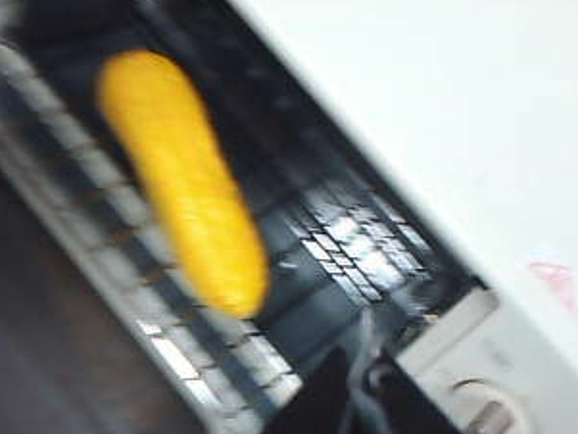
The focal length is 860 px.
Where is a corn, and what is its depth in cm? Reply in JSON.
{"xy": [185, 206], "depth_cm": 36.9}
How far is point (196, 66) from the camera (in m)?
0.535
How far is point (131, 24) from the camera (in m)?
0.516
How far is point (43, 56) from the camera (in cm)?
46.1
